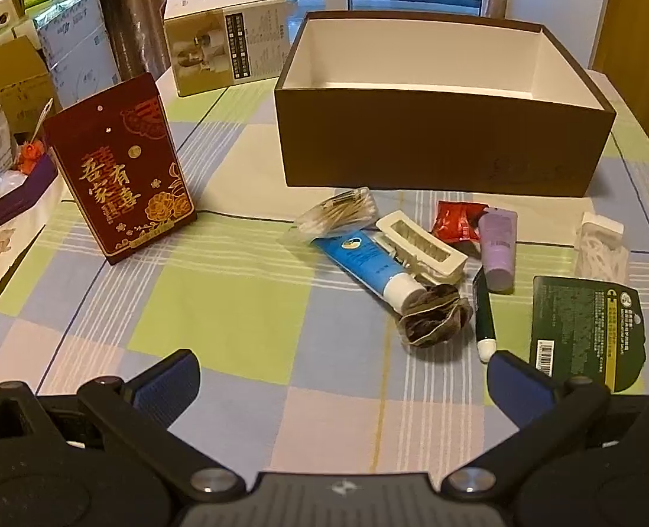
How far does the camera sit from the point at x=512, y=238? ~380 millimeters
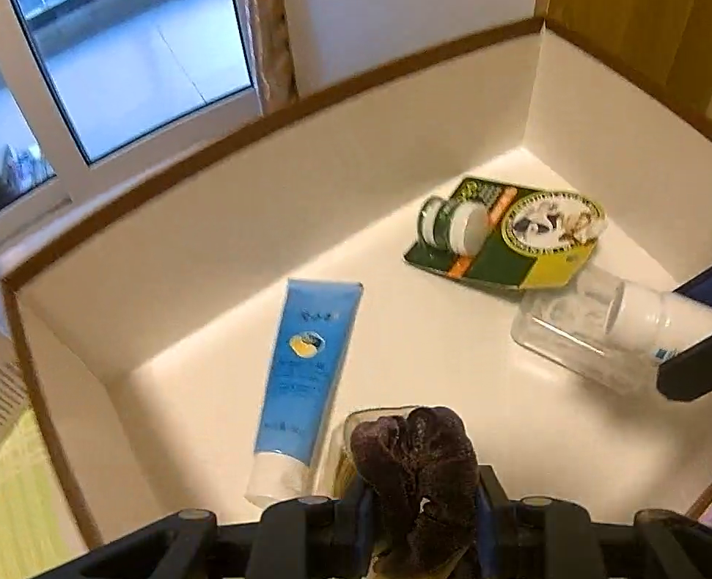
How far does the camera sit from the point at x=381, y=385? ~294 millimeters
